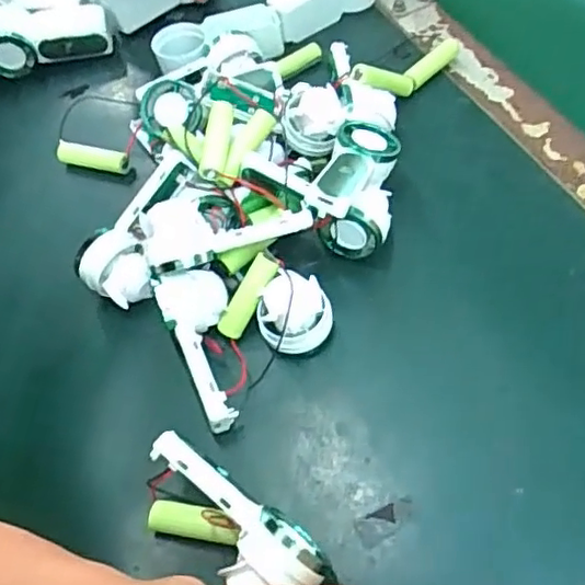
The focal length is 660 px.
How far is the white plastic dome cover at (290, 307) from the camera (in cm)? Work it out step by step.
Edge pixels: (293, 270), (293, 356)
Actual span ≈ 4.8 cm
Apparent span = 356 − 270 = 86 px
Depth = focal length × actual span / apparent span = 660 × 4.8 / 86 = 36.8 cm
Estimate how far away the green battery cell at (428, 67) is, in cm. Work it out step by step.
Edge pixels: (410, 80), (459, 42)
Actual span ≈ 4.6 cm
Apparent span = √((459 − 410)² + (80 − 42)²) = 62 px
Depth = focal length × actual span / apparent span = 660 × 4.6 / 62 = 49.0 cm
